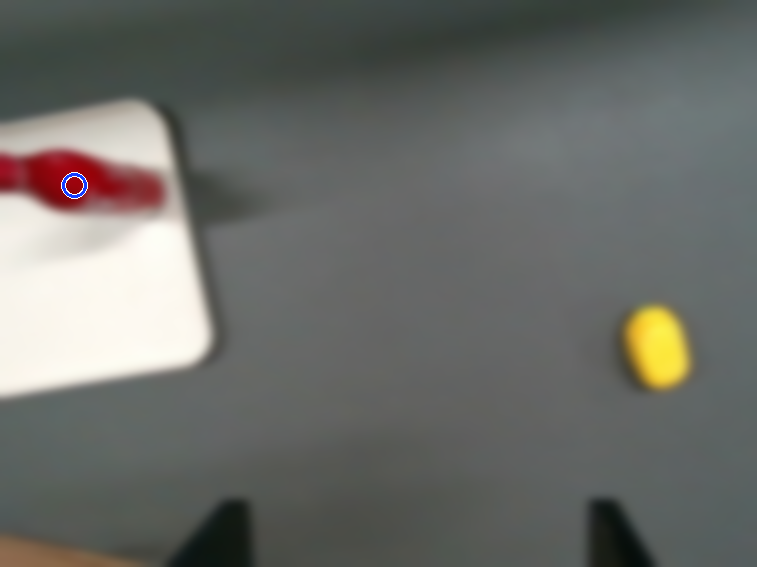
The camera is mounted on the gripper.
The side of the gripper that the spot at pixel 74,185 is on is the left.
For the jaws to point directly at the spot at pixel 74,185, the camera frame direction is up.
